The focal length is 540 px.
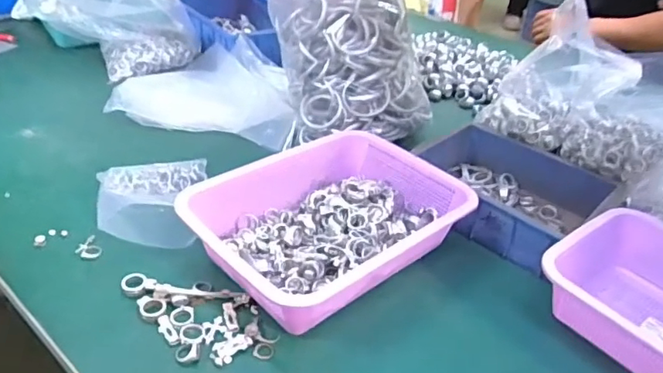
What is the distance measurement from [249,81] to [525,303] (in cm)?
59.9

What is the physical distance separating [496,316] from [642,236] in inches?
8.37

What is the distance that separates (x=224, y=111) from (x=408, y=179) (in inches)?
14.43

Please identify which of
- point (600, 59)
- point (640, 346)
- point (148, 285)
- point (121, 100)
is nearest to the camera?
point (640, 346)

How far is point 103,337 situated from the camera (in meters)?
0.518

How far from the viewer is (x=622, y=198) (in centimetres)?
68.4

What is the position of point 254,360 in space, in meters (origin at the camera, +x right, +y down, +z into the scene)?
(-0.073, 0.164, 0.511)

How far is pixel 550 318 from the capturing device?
0.579 meters

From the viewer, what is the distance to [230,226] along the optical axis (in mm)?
636

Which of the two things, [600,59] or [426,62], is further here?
[426,62]

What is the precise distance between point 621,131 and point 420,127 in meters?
0.280

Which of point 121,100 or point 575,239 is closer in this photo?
point 575,239

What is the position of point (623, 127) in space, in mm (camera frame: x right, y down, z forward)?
(390, -79, 722)

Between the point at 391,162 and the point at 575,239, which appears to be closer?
the point at 575,239

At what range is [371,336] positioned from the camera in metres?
0.557

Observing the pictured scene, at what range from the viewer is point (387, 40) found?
2.537ft

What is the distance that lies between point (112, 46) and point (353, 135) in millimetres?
550

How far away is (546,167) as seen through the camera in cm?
75.7

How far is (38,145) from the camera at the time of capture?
798mm

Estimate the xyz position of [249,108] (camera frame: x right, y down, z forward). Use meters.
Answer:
(-0.137, -0.129, 0.901)

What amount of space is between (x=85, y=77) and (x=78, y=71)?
35 mm

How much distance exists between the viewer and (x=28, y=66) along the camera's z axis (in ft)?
3.401

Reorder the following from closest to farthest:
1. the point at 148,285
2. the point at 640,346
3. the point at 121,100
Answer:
the point at 640,346
the point at 148,285
the point at 121,100
